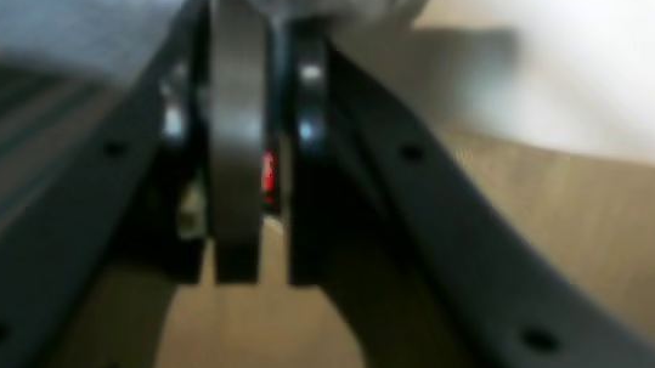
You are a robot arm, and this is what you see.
point (321, 111) depth value = 90 millimeters.
point (554, 301) depth (from camera) = 65 millimeters.
depth reading for point (467, 109) = 165 millimeters.
which farther point (429, 360) vs point (446, 77) = Point (446, 77).
